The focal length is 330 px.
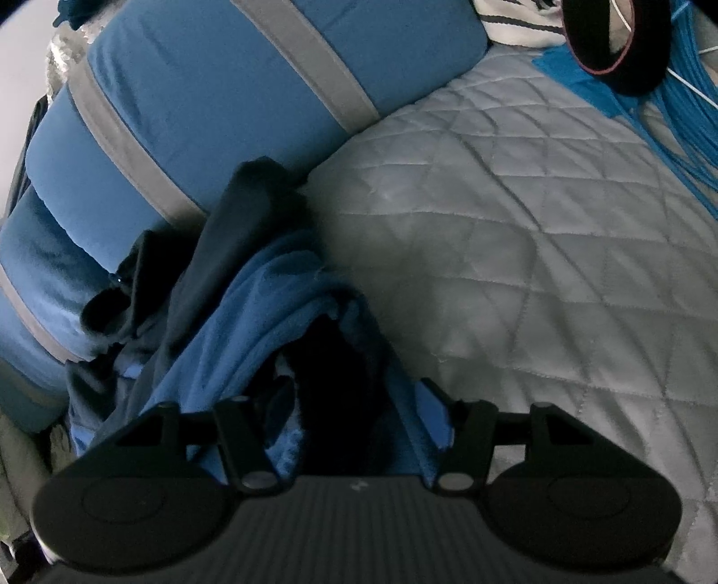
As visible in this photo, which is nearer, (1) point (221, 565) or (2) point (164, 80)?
(1) point (221, 565)

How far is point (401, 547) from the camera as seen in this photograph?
4.0 cm

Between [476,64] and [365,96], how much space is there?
132 millimetres

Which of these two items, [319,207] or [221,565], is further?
[319,207]

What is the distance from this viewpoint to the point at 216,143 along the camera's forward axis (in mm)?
291

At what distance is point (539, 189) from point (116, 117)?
41.3 cm

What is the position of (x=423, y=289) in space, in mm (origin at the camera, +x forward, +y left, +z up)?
(205, -39, 10)

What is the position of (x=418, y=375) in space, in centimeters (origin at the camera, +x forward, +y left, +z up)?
(18.6, -3.3, -3.9)

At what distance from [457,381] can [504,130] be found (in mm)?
202

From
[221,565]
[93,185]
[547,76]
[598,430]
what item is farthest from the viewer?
[93,185]

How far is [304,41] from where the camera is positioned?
0.240 m

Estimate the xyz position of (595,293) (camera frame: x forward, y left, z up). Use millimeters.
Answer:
(149, -128, 7)

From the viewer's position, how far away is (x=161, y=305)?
32.7cm

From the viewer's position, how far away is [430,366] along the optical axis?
7.24 inches

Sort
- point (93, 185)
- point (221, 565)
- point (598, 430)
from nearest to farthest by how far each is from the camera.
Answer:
point (221, 565) → point (598, 430) → point (93, 185)

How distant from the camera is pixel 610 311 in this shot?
0.141 meters

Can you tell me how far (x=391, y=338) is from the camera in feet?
0.670

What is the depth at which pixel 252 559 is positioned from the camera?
0.036 m

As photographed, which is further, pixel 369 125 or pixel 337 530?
pixel 369 125

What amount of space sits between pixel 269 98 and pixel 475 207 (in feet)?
0.736

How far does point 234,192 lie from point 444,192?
162 mm

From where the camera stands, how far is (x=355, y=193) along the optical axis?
27.3cm

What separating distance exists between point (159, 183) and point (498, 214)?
0.340 m
